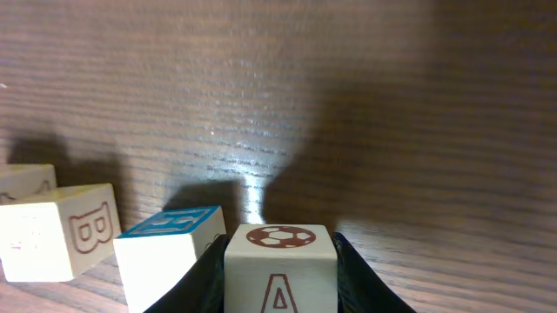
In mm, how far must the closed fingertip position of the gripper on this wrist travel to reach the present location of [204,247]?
25

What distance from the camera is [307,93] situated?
10.7 cm

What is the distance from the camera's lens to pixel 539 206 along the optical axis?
0.098m

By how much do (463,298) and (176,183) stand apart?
0.405 feet

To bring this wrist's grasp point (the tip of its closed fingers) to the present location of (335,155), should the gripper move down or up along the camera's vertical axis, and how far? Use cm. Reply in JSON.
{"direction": "up", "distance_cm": 3.5}

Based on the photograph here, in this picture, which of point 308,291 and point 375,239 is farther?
point 375,239

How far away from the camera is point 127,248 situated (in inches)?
3.76

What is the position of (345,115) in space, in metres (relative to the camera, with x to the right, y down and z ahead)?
(0.026, -0.015, 0.106)

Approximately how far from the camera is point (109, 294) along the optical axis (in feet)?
0.451

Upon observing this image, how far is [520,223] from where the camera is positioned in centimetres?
10.0

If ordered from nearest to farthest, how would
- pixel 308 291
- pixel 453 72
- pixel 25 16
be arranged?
pixel 308 291, pixel 453 72, pixel 25 16

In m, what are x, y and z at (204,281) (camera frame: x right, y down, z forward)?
(-0.016, 0.029, 0.064)

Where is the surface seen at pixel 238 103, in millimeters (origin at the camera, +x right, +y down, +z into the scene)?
(-15, -21, 112)

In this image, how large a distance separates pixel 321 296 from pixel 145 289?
0.203 feet

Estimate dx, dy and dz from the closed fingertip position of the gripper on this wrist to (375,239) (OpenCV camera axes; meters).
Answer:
(0.039, -0.002, 0.015)

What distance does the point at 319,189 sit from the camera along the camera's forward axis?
0.364 feet

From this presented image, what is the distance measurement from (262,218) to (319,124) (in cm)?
4.5

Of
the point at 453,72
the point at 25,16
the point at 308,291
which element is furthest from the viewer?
the point at 25,16

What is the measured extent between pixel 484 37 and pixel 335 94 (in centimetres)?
5.2

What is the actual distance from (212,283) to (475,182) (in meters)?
0.095

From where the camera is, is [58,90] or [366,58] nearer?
[366,58]

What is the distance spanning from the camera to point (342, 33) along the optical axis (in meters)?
0.102

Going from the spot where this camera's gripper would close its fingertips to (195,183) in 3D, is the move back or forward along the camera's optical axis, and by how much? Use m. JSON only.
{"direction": "forward", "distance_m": 0.026}

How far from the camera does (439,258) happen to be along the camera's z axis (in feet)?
0.349

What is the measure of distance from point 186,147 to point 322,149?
5.6 centimetres

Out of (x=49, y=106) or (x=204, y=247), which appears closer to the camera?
(x=204, y=247)

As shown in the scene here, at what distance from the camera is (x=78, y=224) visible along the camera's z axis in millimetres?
109
